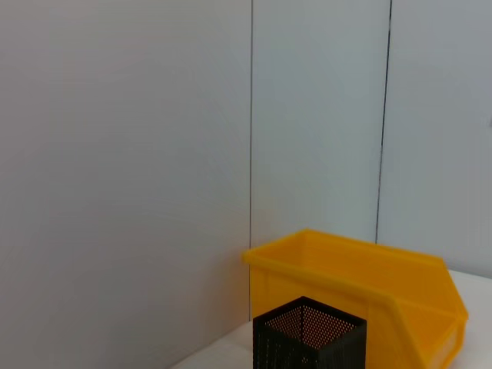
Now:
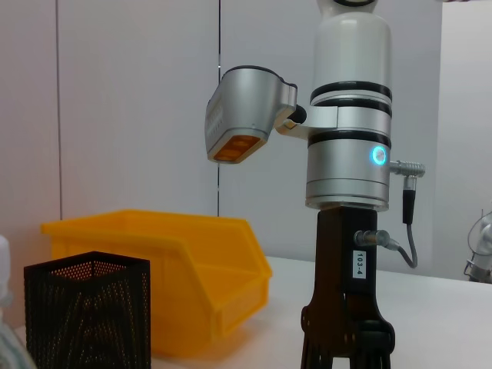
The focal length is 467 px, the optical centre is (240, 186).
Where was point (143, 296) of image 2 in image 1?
[360, 355]
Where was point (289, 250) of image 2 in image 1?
[458, 261]
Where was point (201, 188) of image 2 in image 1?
[363, 193]
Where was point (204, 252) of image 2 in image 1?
[391, 284]
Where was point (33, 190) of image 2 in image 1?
[229, 216]
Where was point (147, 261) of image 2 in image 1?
[365, 322]
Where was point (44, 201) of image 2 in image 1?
[238, 226]
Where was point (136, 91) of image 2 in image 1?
[312, 107]
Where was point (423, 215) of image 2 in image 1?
out of view
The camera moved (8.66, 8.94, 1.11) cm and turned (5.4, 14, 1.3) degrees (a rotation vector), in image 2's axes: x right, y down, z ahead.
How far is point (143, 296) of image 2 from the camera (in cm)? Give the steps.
Match in image 1: (360, 355)
Lens distortion: small
Without the rotation = (360, 355) rotated by (-5.4, -14, -1.3) degrees = (250, 399)
Shift in x = 250 - 143 = 107 px
Pixels from centre = 250 - 240 = 10 px
Depth = (focal length * move right - pixels from centre * move ahead) / shift = (467 * 8.66 - 10 * 1.11) / 107 = (4044.22 - 11.1) / 107 = 4033.12 / 107 = 37.7 cm
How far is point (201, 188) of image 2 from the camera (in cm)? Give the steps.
Match in image 1: (363, 193)
Lens distortion: small
Without the rotation = (363, 193) rotated by (-5.4, -14, -1.3) degrees = (247, 235)
Shift in y = 235 - 188 = 47 px
Pixels from centre = 235 - 186 = 49 px
Depth = (focal length * move down - pixels from centre * move ahead) / shift = (467 * 8.94 - 49 * 1.11) / 47 = (4174.98 - 54.39) / 47 = 4120.59 / 47 = 87.7 cm
